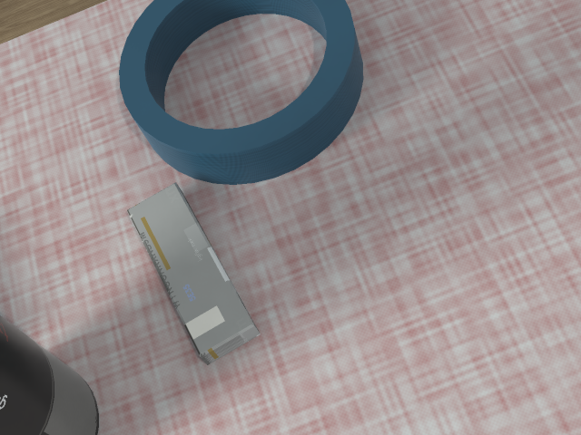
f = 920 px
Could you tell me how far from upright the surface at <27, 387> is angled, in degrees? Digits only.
0
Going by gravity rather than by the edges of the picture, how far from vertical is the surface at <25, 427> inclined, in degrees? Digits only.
0
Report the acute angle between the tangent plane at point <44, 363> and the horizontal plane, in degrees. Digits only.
90
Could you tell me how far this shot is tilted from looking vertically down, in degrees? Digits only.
30
